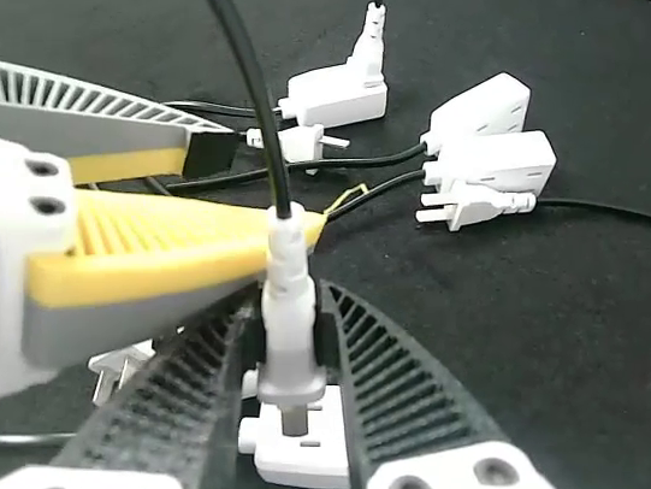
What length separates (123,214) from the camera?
0.344 ft

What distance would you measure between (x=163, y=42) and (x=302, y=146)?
6.16 inches

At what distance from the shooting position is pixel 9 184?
0.085m

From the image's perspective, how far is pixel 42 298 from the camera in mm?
86

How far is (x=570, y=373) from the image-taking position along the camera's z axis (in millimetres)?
210

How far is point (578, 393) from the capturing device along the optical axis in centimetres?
20.6

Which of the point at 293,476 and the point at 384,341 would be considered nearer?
the point at 384,341

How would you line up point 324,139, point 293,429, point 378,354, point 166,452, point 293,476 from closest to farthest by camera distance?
1. point 166,452
2. point 378,354
3. point 293,429
4. point 293,476
5. point 324,139

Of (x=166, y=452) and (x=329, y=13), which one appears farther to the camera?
(x=329, y=13)

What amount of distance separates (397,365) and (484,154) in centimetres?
17.1

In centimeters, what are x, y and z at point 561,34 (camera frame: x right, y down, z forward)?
(15.1, -13.5, 34.8)

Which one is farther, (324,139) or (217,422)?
(324,139)

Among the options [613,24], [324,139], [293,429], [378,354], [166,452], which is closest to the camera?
[166,452]

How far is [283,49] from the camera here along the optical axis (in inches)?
13.71

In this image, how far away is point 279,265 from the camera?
4.15 inches

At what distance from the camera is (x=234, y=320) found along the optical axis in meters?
0.110

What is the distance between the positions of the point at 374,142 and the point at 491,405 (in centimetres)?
14.8

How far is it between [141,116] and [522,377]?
0.164 metres

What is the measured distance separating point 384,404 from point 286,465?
0.318 ft

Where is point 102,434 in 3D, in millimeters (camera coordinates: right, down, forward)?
(-34, 29, 84)

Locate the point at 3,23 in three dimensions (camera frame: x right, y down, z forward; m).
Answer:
(-0.227, -0.156, 0.381)

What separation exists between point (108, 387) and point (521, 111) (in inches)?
8.83

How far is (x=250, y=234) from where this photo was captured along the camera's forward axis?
0.115 meters
